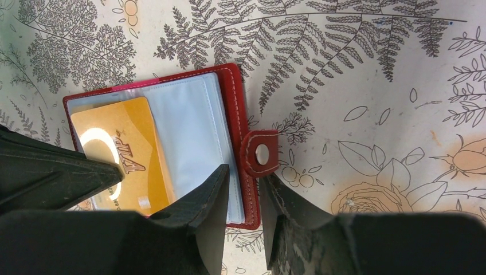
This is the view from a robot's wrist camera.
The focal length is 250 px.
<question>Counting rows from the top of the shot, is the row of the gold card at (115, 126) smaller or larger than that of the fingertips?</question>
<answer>Smaller</answer>
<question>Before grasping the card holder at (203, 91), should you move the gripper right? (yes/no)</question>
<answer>No</answer>
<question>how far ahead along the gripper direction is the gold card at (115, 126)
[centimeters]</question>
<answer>3.5</answer>
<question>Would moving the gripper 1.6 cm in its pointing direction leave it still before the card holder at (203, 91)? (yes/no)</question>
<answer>Yes</answer>
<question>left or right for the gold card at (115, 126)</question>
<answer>left</answer>
